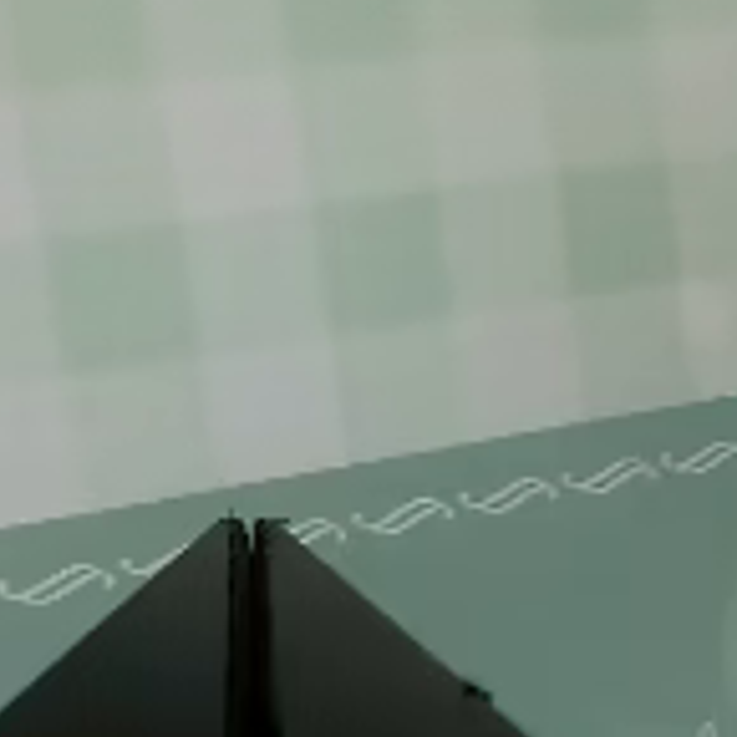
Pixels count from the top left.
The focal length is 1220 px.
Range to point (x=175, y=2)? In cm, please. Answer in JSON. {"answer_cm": 34}
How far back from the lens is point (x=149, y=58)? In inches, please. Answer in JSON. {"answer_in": 13}
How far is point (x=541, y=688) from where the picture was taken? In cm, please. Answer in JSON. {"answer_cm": 39}
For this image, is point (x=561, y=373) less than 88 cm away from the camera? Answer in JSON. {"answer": true}
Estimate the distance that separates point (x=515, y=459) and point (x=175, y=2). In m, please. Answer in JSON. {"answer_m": 0.17}
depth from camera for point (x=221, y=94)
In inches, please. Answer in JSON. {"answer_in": 14}
